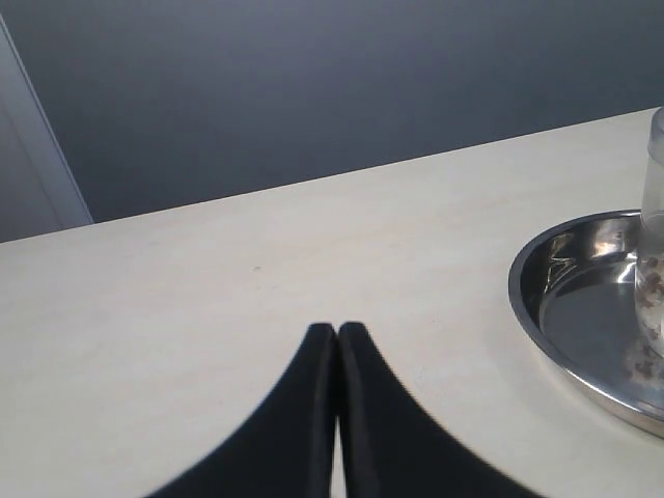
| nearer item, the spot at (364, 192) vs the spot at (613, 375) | the spot at (613, 375) |
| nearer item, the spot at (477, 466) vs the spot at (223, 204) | the spot at (477, 466) |
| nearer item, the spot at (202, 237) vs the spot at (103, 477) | the spot at (103, 477) |
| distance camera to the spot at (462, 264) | 18.4in |
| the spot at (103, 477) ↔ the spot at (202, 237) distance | 11.7in |
